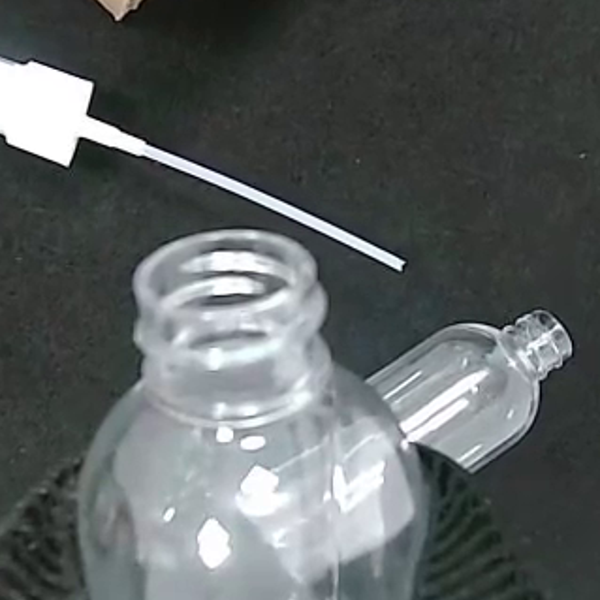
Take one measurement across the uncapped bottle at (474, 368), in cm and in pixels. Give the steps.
Real size ~ 4.2 cm
Endpoints: (447, 328), (522, 436)
Size in pixels = sqrt((522 - 447)**2 + (436 - 328)**2) = 131 px
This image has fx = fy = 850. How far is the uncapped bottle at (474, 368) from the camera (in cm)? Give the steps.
Depth = focal length * real size / size in pixels = 850 * 4.2 / 131 = 27.3 cm
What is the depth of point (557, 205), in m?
0.28
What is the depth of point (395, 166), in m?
0.26
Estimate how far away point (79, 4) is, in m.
0.23
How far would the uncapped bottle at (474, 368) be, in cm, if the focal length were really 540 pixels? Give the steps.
Depth = focal length * real size / size in pixels = 540 * 4.2 / 131 = 17.3 cm
